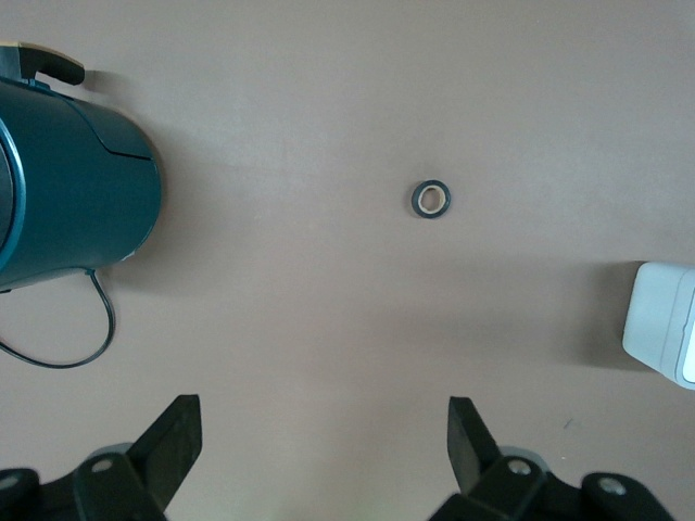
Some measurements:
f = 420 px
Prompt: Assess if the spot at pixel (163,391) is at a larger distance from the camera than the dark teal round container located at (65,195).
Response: Yes.

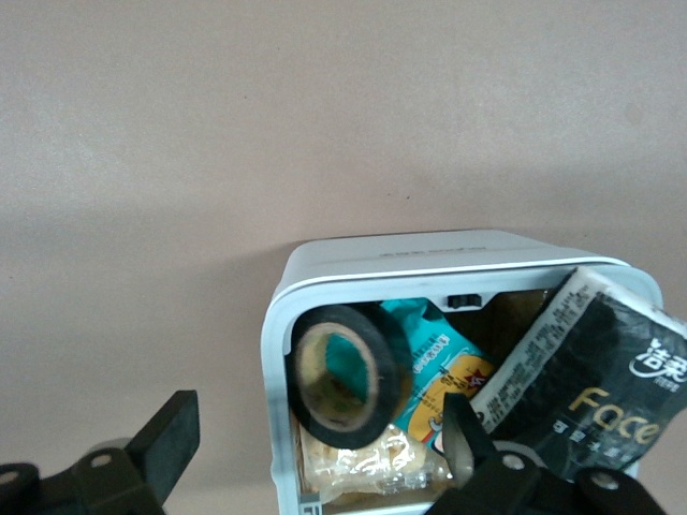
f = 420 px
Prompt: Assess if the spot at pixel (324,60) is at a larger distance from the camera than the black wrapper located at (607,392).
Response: Yes.

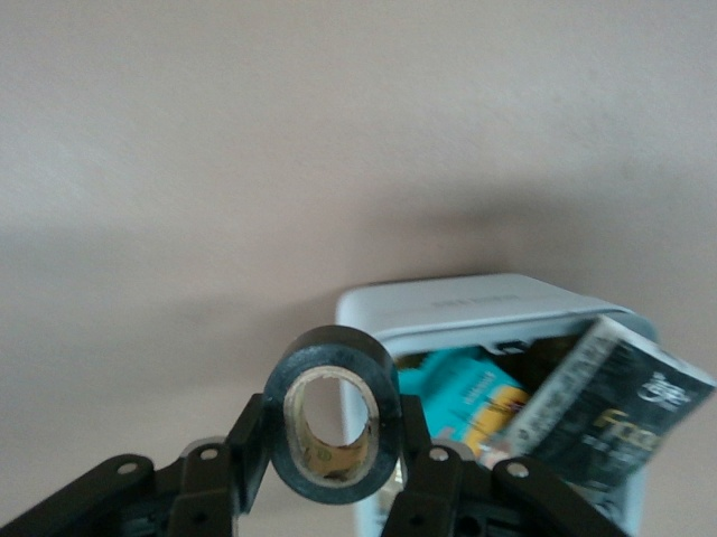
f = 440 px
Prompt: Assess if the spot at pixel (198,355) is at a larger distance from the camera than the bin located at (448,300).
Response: Yes.

